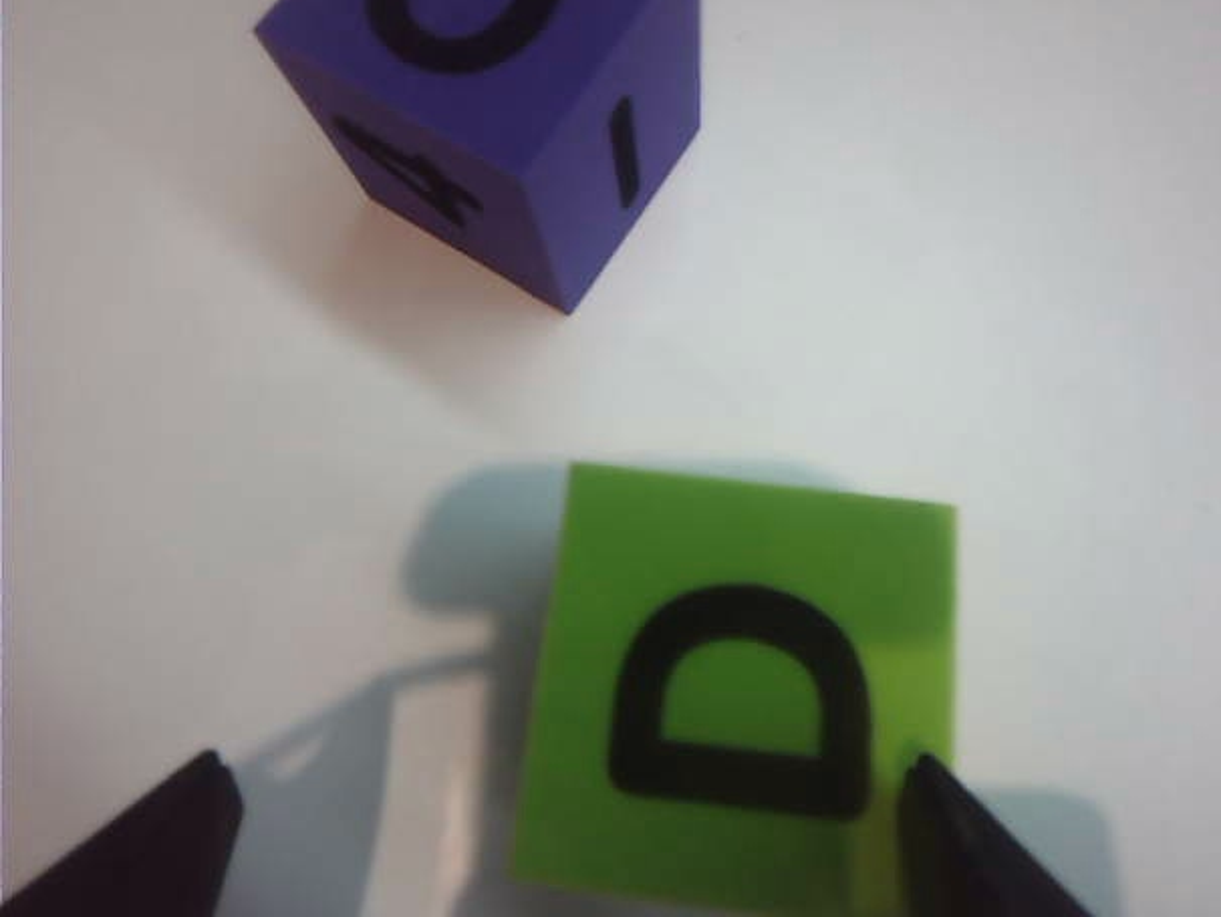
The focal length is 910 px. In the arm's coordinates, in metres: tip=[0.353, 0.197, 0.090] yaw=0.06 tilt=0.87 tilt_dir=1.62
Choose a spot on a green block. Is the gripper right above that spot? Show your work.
Green block: at (746, 807)
Going straight down, the gripper lands at: (582, 779)
Gap right in the picture: about 0.020 m
Gap up in the picture: about -0.003 m
Picture right, in the arm's axes = (cos(yaw), sin(yaw)) = (cos(0.06), sin(0.06)) = (0.998, 0.060)
Picture up, in the arm's axes = (-sin(yaw), cos(yaw)) = (-0.060, 0.998)
Move = gap right * picture right + gap up * picture up = 0.020 * (0.998, 0.060) + (-0.003) * (-0.060, 0.998) = (0.020, -0.002) m
Target = tip + move = (0.353, 0.197) + (0.020, -0.002) = (0.373, 0.195) m
Length of the move = sqrt(0.020^2 + (-0.002)^2) = 0.02010 m
Lined up (within 0.02 m)? 0.02010 >= 0.02, so no
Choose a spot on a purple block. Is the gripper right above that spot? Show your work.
Purple block: at (504, 95)
Going straight down, the gripper lands at: (582, 779)
Gap right in the picture: about -0.015 m
Gap up in the picture: about 0.095 m
Picture right, in the arm's axes = (cos(yaw), sin(yaw)) = (cos(0.06), sin(0.06)) = (0.998, 0.060)
Picture up, in the arm's axes = (-sin(yaw), cos(yaw)) = (-0.060, 0.998)
Move = gap right * picture right + gap up * picture up = -0.015 * (0.998, 0.060) + 0.095 * (-0.060, 0.998) = (-0.021, 0.094) m
Target = tip + move = (0.353, 0.197) + (-0.021, 0.094) = (0.332, 0.291) m
Length of the move = sqrt((-0.021)^2 + 0.094^2) = 0.096 m
Lined up (within 0.02 m)? 0.096 >= 0.02, so no
